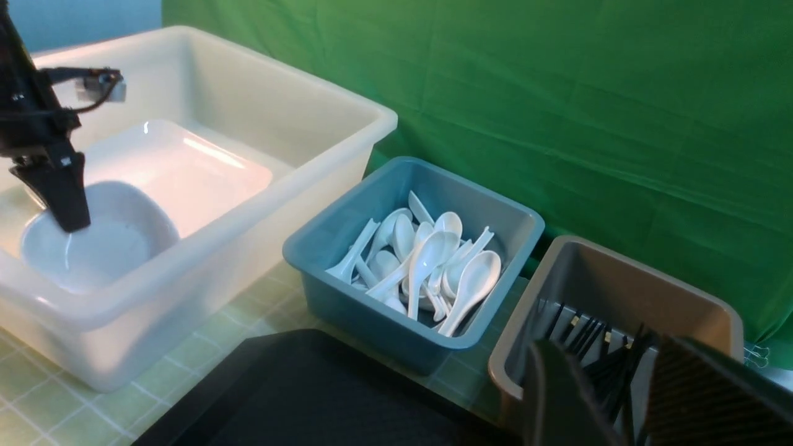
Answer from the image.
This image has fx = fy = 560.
The distance of the black textured tray near (298, 392) from the teal bin near (398, 335) is about one hundred thirteen millimetres.
In this image, the depth of the black textured tray is roughly five hundred fifty-nine millimetres.
In reality, the teal bin is two hundred twenty millimetres wide.
In camera coordinates, the teal bin has a depth of five hundred sixty-seven millimetres.
